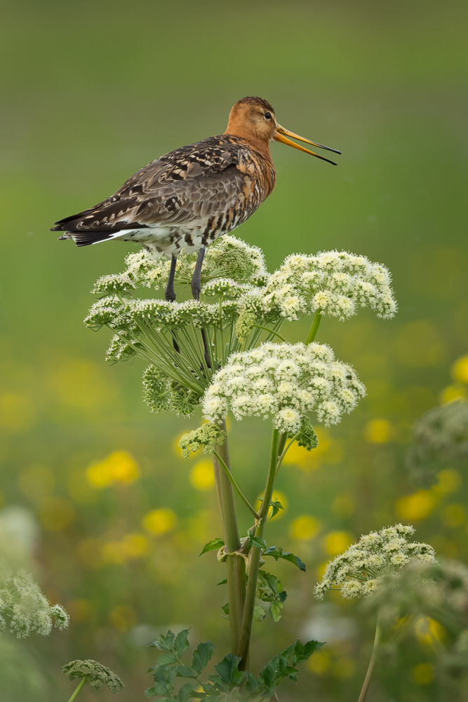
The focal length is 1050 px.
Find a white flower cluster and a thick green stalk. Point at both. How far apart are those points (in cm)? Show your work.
White flower cluster: at (284, 385), depth ≈ 105.4 cm
Thick green stalk: at (257, 555), depth ≈ 111.8 cm
Difference across the image ≈ 18.5 cm
Depth difference = 111.8 - 105.4 = 6.4 cm
Distance = √(difference across the image² + depth difference²) = √(18.5² + 6.4²) = 19.6 cm
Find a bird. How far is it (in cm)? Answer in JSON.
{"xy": [191, 191], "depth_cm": 131.3}
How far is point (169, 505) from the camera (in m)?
1.785
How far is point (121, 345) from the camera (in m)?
1.224
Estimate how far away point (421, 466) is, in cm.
99.9
